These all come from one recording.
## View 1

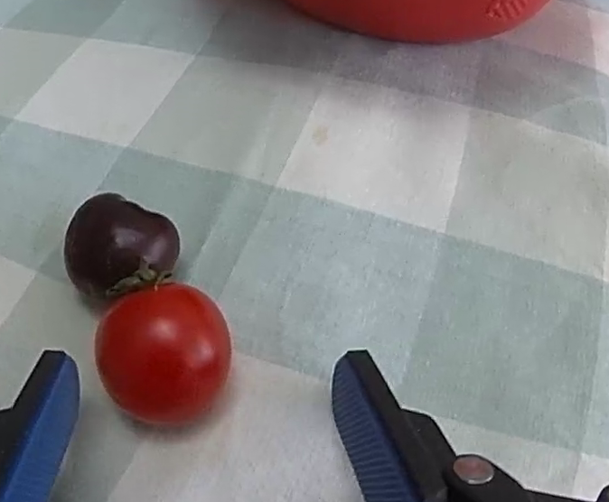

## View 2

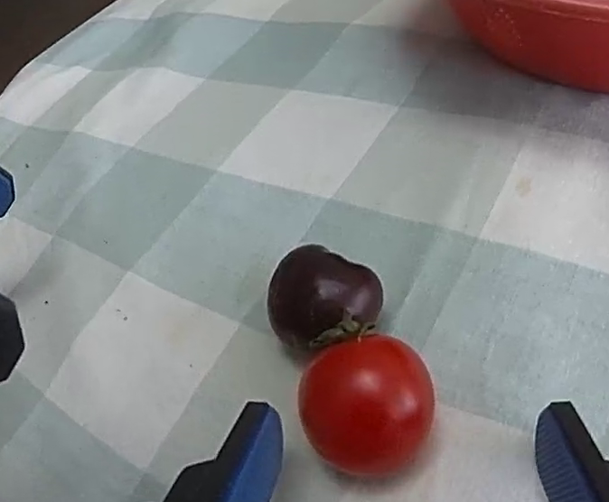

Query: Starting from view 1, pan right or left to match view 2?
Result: left
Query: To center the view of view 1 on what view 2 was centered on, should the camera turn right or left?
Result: left
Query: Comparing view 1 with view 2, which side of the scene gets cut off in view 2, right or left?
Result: right
